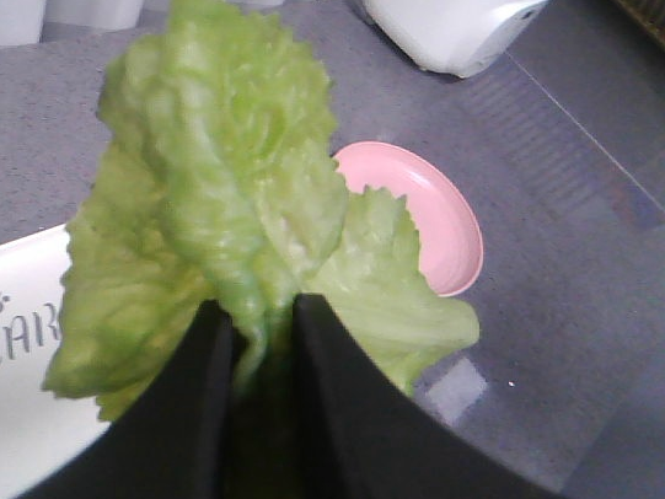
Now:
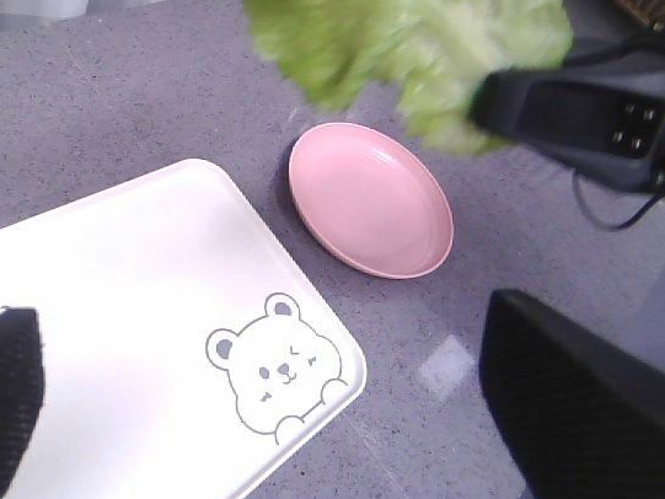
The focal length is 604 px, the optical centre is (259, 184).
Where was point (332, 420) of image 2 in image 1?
hidden
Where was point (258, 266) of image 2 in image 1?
hidden
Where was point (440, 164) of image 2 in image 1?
[471, 187]
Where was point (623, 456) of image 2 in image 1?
on the gripper
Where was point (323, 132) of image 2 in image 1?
[358, 149]
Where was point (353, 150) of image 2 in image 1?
[386, 169]
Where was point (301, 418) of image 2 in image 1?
hidden
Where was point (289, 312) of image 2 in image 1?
hidden
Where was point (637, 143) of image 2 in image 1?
out of view
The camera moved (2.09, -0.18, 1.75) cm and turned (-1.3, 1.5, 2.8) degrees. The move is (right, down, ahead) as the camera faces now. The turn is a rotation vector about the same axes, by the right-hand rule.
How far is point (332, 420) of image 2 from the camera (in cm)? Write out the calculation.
In image 1: hidden, so can't triangulate
Depth ≈ 50.2 cm
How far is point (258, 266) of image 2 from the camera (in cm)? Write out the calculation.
In image 1: hidden, so can't triangulate
Depth ≈ 55.8 cm
